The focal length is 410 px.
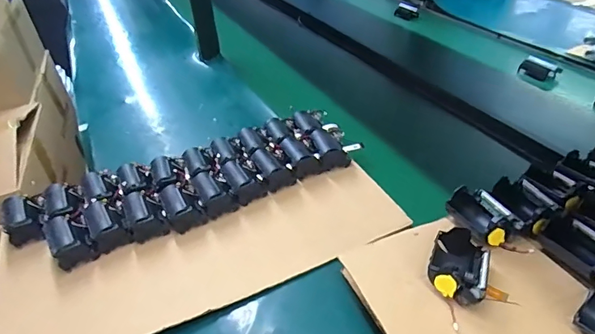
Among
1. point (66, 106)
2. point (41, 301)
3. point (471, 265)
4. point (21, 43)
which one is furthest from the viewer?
point (66, 106)

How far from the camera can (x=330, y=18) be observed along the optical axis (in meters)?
1.693

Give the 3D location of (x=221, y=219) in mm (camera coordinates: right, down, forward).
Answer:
(-108, 75, 586)

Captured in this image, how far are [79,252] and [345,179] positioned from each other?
37.7cm

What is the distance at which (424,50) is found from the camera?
56.09 inches

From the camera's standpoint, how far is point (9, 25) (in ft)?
2.664

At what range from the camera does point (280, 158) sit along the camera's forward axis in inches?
25.80

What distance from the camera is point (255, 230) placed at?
565mm

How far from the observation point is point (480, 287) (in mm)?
392

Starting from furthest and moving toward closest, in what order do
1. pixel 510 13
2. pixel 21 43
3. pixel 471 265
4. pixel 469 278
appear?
pixel 510 13 → pixel 21 43 → pixel 471 265 → pixel 469 278

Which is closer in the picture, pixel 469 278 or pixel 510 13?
pixel 469 278

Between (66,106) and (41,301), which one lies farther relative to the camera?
(66,106)

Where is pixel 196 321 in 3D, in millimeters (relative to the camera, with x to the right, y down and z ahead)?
(-115, 176, 471)

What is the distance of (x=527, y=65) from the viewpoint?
0.878 metres

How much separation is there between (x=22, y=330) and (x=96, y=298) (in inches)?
3.07

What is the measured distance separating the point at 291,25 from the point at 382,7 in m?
0.323

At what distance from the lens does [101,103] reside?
98.5 cm

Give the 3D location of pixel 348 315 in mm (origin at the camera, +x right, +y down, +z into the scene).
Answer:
(56, 163, 455)

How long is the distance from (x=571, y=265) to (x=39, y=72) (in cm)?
106.3

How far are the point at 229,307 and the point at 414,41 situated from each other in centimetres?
125.1

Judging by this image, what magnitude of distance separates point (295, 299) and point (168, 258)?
0.175 meters

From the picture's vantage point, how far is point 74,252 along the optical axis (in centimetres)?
52.1

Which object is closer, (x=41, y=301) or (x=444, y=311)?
(x=444, y=311)
